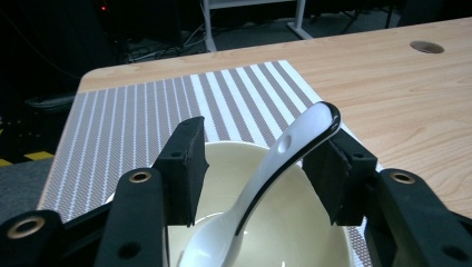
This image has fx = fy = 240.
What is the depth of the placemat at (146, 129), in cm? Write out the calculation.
True size ~ 31.6 cm
Opposite edges: (52, 165), (298, 73)
Apparent size = sqrt((298 - 52)**2 + (165 - 73)**2) = 263 px
Depth = focal length * true size / apparent size = 240 * 31.6 / 263 = 28.8 cm
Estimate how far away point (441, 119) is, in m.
0.273
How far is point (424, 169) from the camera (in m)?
0.224
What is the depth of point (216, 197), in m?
0.175
